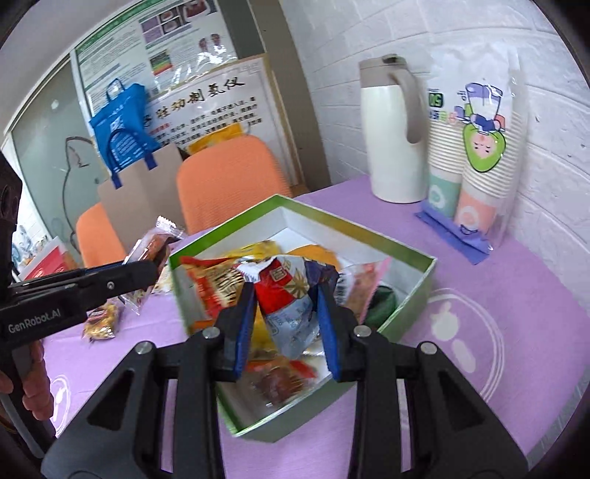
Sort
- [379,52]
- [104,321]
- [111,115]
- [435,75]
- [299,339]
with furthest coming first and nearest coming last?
[111,115] > [379,52] > [104,321] > [435,75] > [299,339]

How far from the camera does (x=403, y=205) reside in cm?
36.3

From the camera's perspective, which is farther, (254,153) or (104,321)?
(254,153)

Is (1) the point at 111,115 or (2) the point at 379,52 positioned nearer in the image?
(2) the point at 379,52

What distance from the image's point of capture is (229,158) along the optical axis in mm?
703

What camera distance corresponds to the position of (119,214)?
763mm

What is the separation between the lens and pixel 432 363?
0.054 metres

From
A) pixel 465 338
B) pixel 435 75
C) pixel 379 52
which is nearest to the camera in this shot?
pixel 465 338

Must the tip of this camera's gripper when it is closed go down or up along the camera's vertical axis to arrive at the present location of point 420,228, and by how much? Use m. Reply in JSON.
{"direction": "up", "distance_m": 0.042}

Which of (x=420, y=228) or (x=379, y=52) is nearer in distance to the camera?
(x=420, y=228)

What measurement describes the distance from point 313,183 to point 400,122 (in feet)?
2.843

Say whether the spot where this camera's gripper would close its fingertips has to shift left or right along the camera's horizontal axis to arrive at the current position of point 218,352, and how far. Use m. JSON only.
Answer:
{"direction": "left", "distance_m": 0.024}

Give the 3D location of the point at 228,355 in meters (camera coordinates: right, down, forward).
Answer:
(-0.019, 0.042, 0.068)

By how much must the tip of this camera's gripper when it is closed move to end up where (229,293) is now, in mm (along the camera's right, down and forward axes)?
(-59, 27, 97)

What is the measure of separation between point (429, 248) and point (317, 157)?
89.9 cm

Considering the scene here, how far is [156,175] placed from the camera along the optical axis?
29.50 inches

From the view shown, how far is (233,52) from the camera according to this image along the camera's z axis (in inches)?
28.94

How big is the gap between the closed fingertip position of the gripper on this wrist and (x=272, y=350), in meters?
0.095

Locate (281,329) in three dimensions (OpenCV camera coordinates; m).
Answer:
(-0.002, 0.050, 0.108)

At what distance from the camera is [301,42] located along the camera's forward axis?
0.679 metres

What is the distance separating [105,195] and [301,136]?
36.40 inches

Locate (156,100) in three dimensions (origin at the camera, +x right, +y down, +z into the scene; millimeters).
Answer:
(-592, -607, 789)

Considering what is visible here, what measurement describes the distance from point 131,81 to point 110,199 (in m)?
0.572

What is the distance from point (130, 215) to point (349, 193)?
0.832 metres

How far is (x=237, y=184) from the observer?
71.7 centimetres

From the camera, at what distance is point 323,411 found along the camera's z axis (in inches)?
5.86

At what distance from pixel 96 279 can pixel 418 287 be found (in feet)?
0.712
